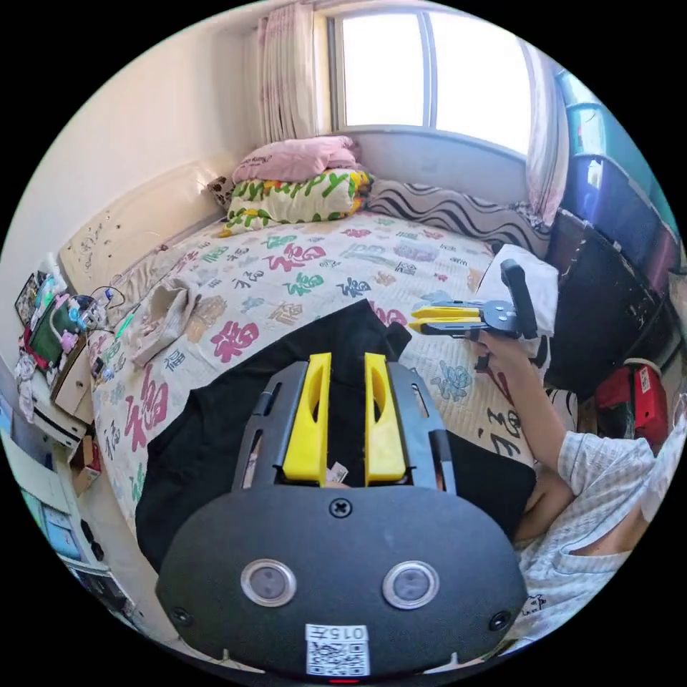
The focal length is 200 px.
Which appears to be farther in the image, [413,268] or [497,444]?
[413,268]

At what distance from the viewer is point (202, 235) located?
1186 millimetres

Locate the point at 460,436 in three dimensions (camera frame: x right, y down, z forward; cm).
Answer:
(22.7, 17.0, 33.7)

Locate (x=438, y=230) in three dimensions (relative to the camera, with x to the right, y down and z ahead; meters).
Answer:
(0.537, -0.693, 0.967)

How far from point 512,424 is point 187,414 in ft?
2.462

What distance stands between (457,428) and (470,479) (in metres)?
0.106

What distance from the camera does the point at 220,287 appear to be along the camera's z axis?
0.681 m

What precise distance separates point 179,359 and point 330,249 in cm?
70.1

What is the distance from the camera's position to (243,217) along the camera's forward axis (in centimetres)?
105.8

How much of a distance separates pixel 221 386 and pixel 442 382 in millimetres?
514

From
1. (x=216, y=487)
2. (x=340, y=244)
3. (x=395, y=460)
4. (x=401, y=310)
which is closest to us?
(x=395, y=460)

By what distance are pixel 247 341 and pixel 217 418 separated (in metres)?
0.216

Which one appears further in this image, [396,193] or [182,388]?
[396,193]

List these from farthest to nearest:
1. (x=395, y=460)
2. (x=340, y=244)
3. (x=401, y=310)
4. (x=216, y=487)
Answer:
1. (x=340, y=244)
2. (x=401, y=310)
3. (x=216, y=487)
4. (x=395, y=460)

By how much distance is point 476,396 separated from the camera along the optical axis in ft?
1.270

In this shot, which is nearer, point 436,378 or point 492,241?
point 436,378

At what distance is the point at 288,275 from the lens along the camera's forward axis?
2.215ft

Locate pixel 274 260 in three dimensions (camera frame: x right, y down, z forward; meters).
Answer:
(-0.297, -0.377, 0.763)

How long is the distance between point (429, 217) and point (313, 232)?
2.262 feet

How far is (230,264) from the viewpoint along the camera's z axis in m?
0.791

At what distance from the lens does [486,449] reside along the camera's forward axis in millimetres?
310

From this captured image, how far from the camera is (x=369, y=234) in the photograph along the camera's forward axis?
88.9cm

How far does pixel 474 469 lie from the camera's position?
0.291 meters
